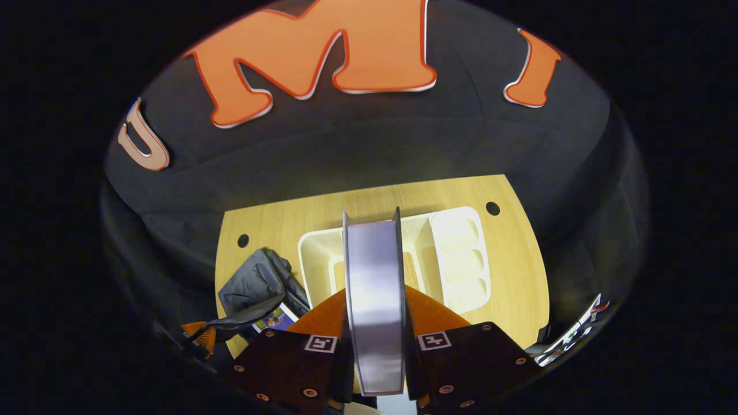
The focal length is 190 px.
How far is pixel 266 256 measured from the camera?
450mm

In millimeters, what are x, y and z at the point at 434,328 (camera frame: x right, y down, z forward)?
(32, 67, 72)

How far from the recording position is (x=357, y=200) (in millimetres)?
573

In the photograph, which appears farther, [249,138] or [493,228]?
[493,228]

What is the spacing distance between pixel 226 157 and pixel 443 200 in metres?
0.603

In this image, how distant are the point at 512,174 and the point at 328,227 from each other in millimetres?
725

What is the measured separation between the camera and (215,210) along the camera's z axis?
47.2cm

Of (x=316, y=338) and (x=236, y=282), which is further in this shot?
(x=236, y=282)

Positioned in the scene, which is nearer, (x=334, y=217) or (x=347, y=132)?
(x=347, y=132)

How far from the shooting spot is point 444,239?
31.8 cm

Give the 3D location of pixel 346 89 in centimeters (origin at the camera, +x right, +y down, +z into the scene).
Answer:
(-3.5, -20.1, 20.9)

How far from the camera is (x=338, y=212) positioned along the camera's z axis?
0.557 m

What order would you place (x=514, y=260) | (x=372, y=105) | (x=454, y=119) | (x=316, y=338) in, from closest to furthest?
1. (x=316, y=338)
2. (x=372, y=105)
3. (x=454, y=119)
4. (x=514, y=260)

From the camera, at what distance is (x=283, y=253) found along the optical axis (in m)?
0.497

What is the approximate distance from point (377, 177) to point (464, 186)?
0.309 meters

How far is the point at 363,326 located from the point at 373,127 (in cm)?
33.0

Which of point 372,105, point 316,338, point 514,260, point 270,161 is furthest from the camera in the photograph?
point 514,260

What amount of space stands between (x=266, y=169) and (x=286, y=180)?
7.4 centimetres

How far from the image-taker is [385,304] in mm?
98

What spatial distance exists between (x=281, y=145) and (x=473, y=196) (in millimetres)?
576

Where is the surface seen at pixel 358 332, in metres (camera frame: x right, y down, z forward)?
(-0.007, 0.081, 0.088)

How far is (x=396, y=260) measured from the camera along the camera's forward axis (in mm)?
109

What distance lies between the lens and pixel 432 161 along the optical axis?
45.0 cm
